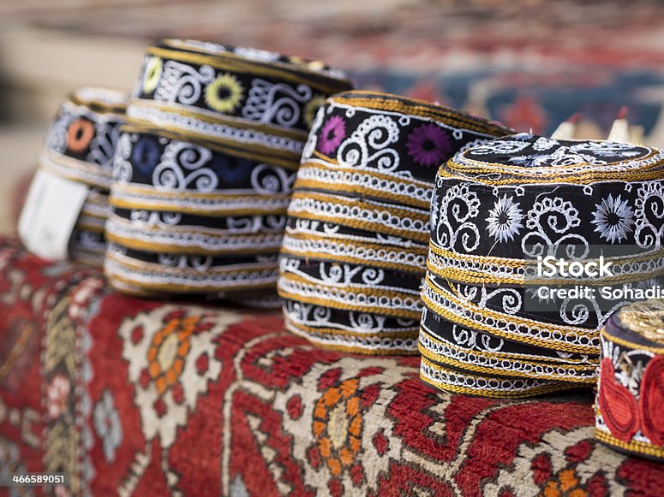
The length of the stacked hat near x=527, y=229 is about 0.2 m.
From the viewpoint of this photo, the white tag is 1.6 m away.
